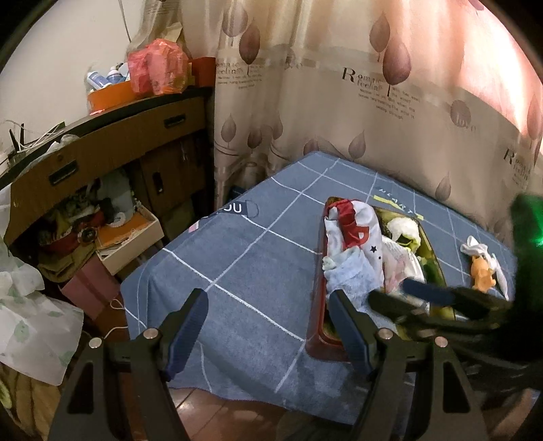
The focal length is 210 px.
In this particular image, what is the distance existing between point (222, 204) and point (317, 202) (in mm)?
496

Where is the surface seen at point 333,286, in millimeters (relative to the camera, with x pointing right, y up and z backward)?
(64, -50, -189)

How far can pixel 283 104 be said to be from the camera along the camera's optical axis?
1.755 ft

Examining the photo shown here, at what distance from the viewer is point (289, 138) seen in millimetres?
614

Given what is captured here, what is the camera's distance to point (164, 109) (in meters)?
0.547

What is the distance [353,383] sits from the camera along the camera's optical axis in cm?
15.6

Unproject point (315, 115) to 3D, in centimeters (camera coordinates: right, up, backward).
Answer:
(14.6, 35.9, -54.6)

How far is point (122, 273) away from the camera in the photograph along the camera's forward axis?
693 millimetres

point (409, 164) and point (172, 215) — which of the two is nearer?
point (409, 164)

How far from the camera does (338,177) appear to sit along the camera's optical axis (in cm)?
48.9

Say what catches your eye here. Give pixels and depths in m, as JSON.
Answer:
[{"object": "blue checked tabletop", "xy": [237, 271], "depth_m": 0.259}]

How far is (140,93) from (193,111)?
0.227 m

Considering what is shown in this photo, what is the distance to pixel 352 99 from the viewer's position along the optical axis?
1.513 ft

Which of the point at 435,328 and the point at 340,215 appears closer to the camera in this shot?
the point at 435,328

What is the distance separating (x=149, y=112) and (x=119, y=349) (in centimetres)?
70.0

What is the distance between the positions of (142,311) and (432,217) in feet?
2.076

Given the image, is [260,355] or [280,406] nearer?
[280,406]

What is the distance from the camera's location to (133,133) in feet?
1.614
